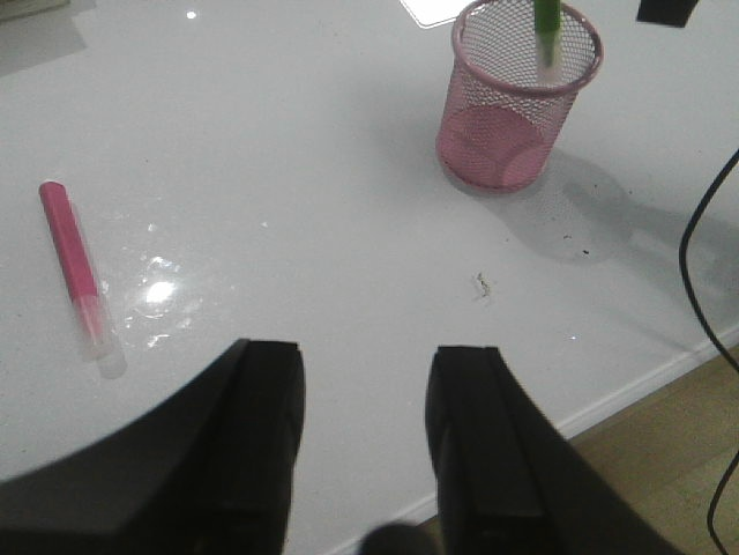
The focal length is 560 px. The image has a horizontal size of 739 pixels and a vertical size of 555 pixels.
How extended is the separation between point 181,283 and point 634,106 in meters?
0.36

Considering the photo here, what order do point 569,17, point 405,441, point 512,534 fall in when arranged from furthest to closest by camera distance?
point 569,17, point 405,441, point 512,534

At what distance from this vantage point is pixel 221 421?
89 millimetres

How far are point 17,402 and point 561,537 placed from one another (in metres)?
0.34

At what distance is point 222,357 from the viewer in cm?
10.7

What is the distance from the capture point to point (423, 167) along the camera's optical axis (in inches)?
16.25

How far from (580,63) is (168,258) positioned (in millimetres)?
286

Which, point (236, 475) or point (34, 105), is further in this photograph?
point (34, 105)

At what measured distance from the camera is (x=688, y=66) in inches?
18.66

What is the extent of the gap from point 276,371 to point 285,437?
0.02m

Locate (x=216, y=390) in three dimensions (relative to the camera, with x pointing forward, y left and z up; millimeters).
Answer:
(94, 25, -23)

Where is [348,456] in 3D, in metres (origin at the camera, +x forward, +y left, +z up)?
(0.310, 0.012, -0.111)

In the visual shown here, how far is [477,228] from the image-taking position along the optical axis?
387 mm

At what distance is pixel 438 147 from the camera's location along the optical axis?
16.40 inches

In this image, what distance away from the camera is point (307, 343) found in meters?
0.34

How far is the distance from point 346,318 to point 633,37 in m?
0.36

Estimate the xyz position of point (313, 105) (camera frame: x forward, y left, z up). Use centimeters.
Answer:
(44.1, 4.4, 11.3)

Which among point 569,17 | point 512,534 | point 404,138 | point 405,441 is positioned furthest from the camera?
point 404,138

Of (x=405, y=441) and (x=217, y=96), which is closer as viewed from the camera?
(x=405, y=441)

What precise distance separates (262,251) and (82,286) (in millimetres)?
108

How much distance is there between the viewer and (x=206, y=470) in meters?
0.08

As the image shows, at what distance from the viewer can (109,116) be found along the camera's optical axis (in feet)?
1.41

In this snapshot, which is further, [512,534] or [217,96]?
[217,96]
